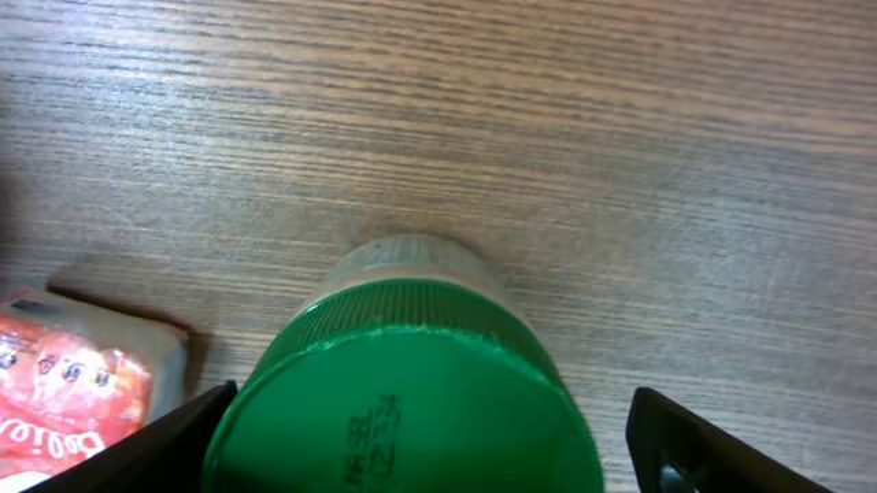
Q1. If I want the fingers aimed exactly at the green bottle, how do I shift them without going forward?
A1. 0.4 centimeters to the left and 2.1 centimeters up

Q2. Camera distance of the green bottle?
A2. Around 6.9 centimeters

